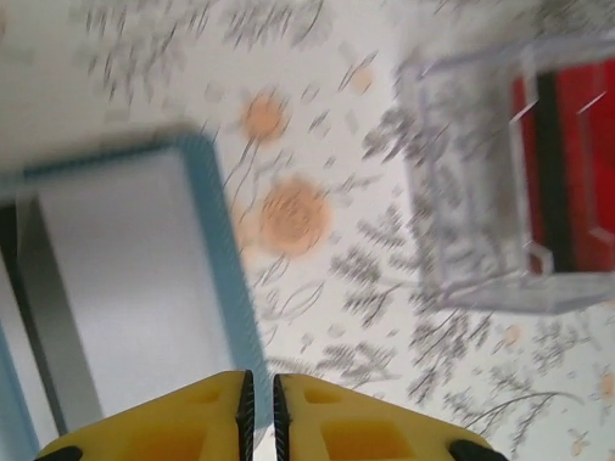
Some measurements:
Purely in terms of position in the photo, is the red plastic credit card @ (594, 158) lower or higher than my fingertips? higher
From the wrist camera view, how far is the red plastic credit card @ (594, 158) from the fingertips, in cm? 17.6
